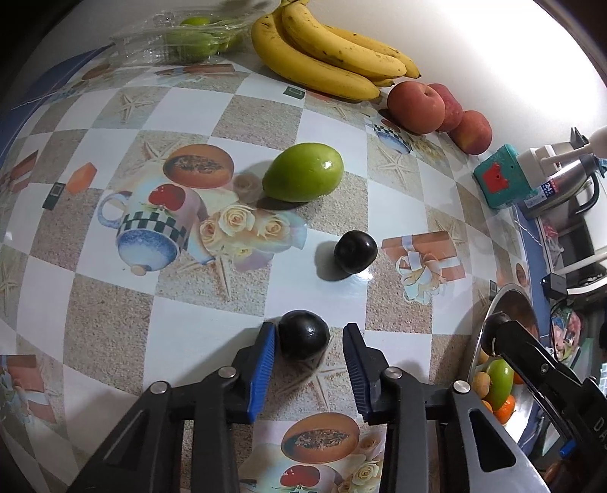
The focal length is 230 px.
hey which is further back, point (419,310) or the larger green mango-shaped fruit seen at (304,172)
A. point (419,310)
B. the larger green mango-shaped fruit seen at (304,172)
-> A
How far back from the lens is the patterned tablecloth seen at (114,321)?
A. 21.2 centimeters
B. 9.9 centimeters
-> B
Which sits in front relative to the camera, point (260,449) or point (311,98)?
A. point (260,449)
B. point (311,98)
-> A
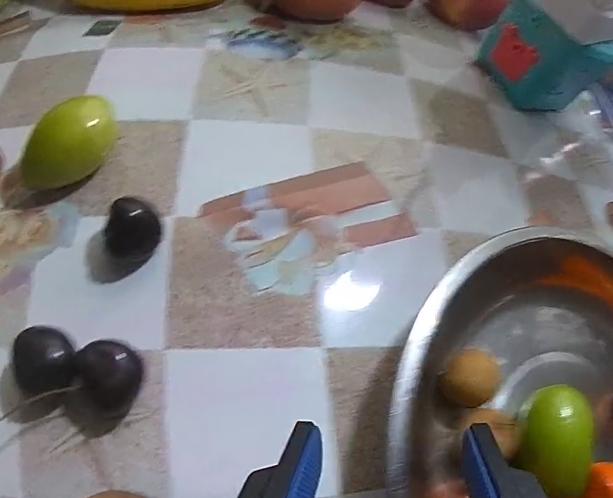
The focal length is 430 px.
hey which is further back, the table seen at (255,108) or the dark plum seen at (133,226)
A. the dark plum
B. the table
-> B
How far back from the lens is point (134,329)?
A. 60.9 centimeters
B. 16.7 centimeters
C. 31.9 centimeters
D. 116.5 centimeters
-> B
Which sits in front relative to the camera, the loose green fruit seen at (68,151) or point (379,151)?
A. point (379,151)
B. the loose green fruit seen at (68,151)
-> B
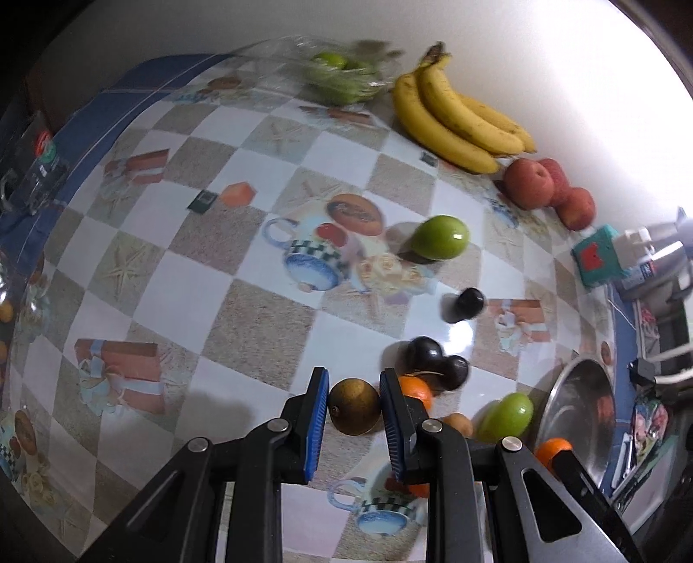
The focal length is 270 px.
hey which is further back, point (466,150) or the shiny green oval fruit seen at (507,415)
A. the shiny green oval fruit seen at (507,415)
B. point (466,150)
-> B
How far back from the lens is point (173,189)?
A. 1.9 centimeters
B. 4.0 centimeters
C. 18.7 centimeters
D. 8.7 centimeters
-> C
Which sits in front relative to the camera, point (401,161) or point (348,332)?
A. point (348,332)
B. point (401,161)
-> A
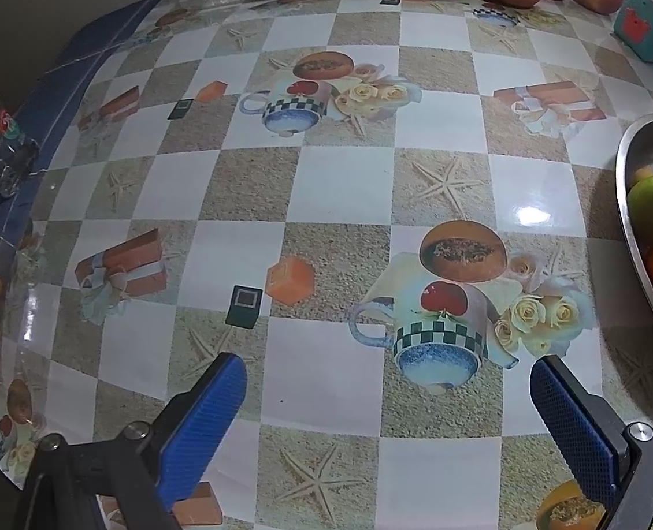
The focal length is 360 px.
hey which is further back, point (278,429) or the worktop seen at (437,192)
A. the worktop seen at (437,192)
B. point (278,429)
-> A
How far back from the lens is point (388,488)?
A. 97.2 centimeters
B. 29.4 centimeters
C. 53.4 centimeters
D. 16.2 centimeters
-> D
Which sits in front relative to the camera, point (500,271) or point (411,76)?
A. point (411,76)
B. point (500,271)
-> B
